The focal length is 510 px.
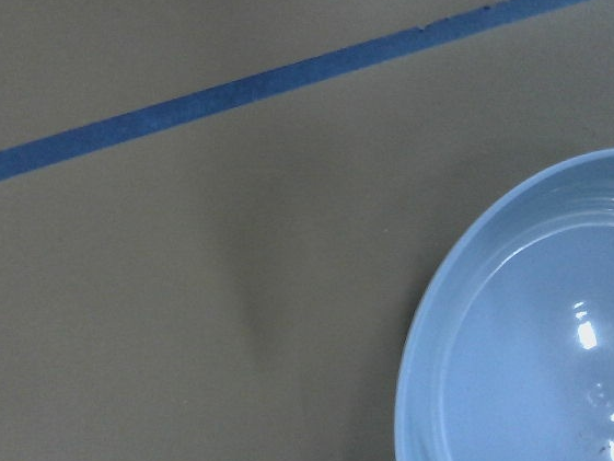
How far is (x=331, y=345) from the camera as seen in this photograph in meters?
0.200

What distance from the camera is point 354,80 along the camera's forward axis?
8.03 inches

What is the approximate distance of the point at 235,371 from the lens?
0.194m

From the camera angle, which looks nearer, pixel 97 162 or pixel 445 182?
pixel 97 162

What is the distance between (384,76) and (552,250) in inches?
3.86

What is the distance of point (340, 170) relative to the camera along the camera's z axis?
202mm

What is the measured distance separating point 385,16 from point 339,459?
17.9 centimetres

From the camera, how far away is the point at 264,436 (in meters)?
0.195

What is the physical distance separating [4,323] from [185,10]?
0.434ft

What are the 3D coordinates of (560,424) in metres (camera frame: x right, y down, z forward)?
(0.103, 0.079, 0.205)

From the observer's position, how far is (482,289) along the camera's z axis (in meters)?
0.200

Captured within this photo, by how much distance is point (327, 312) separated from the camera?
0.200 m

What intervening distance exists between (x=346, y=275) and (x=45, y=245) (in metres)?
0.112

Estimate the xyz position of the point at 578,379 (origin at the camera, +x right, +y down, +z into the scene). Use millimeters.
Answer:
(111, 61, 207)

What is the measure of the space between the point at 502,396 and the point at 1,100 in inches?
8.62

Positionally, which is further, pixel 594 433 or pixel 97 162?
pixel 594 433

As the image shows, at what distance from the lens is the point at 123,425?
18.7 centimetres

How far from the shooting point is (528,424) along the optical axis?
0.203 metres

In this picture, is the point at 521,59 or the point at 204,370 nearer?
the point at 204,370

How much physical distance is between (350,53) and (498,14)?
2.68 inches

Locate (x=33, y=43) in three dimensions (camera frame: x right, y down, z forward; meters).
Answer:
(-0.099, -0.068, 0.184)
